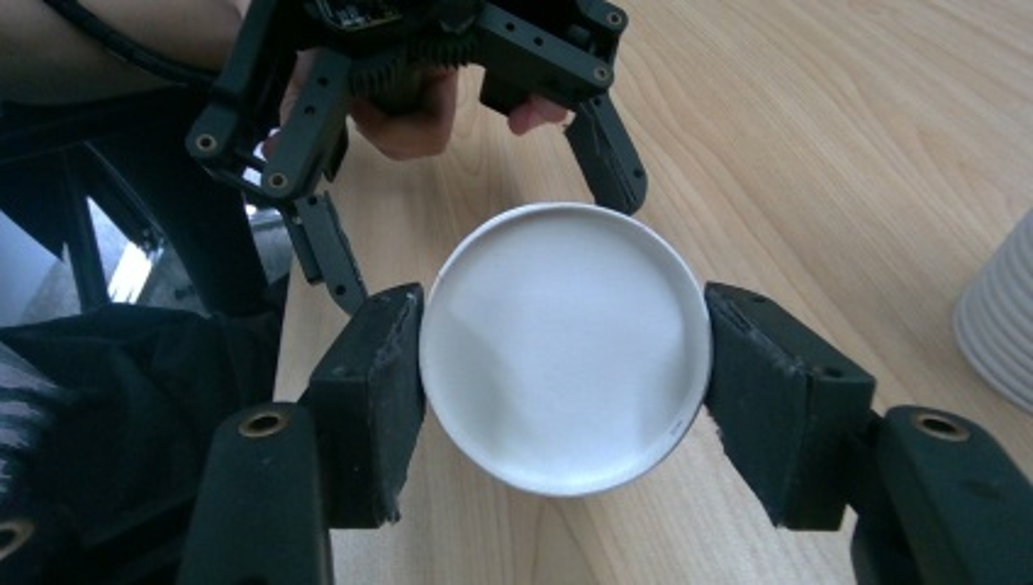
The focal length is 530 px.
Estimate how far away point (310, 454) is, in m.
0.061
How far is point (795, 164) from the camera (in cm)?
27.1
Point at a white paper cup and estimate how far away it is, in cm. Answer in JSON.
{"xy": [564, 335], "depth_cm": 9.3}
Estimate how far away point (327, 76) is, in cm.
15.6
